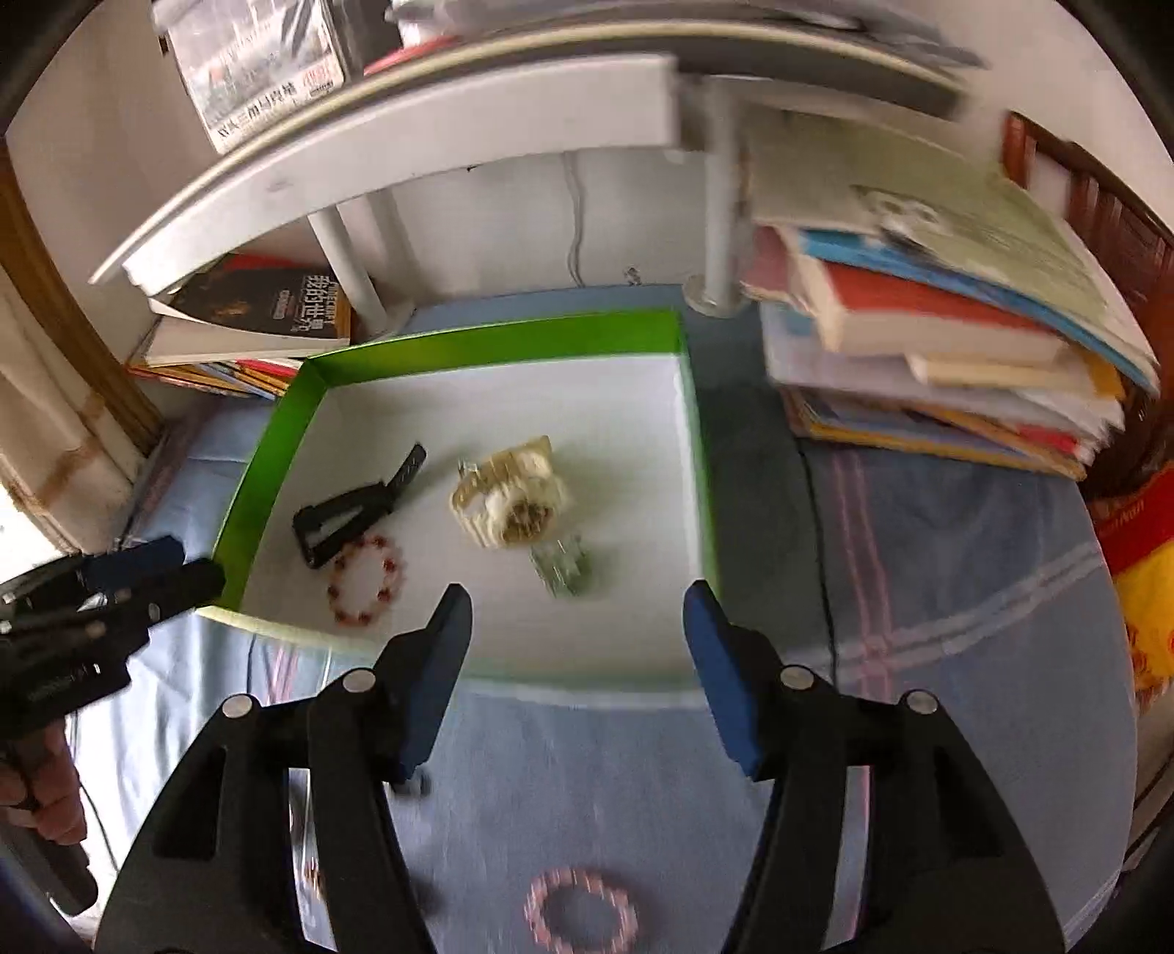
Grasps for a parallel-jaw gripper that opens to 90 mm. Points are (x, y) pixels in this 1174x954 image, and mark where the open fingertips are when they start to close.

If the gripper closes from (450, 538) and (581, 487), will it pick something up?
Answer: Yes

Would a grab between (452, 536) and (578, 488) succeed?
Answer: Yes

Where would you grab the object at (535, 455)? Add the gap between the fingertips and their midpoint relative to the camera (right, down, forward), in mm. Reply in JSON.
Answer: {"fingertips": [[448, 538], [583, 486]], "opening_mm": 85, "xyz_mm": [-38, 21, 261]}

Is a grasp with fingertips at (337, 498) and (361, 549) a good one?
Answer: Yes

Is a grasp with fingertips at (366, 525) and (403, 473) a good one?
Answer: No

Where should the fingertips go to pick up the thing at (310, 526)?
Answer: [[341, 489], [369, 550]]

